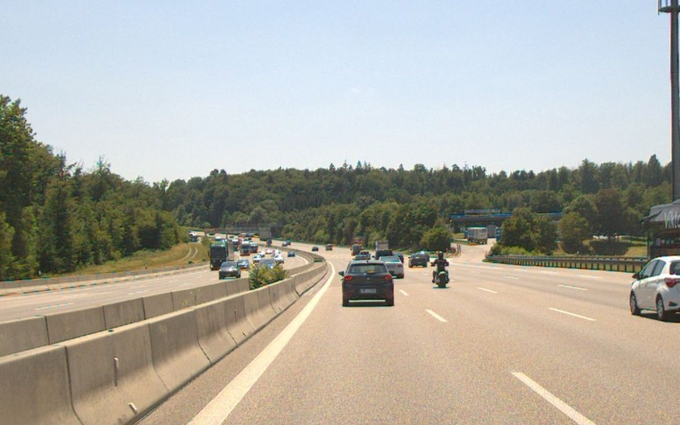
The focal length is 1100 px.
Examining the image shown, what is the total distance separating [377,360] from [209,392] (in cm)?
492

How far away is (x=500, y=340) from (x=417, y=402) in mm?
9643

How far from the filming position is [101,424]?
9.25 meters

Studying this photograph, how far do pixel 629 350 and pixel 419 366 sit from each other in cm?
474

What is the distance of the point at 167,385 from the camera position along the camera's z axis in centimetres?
1245

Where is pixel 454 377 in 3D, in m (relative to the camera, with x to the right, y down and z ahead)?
(1.60, 2.19, 15.20)

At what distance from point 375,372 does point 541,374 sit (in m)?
2.41

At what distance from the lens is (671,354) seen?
60.6 feet

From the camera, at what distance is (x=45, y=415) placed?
312 inches

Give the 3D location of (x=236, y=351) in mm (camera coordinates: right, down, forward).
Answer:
(-1782, 2308, 19101)

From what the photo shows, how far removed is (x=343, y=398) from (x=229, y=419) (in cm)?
211

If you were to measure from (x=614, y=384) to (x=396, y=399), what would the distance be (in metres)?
3.20

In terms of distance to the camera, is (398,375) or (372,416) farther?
(398,375)

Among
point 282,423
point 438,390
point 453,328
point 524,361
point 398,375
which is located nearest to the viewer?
point 282,423

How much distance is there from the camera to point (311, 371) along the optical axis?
53.3 feet

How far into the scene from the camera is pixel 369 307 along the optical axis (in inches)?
1341

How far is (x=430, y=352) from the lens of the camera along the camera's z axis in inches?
776

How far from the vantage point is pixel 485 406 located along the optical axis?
12.1m

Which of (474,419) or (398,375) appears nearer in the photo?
(474,419)

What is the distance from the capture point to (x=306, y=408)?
12121 millimetres

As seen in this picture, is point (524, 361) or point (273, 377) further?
point (524, 361)

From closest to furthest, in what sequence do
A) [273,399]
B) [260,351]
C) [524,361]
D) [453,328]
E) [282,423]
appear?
[282,423] → [273,399] → [524,361] → [260,351] → [453,328]

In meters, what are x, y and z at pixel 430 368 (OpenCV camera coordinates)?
(1.36, 2.25, 16.47)
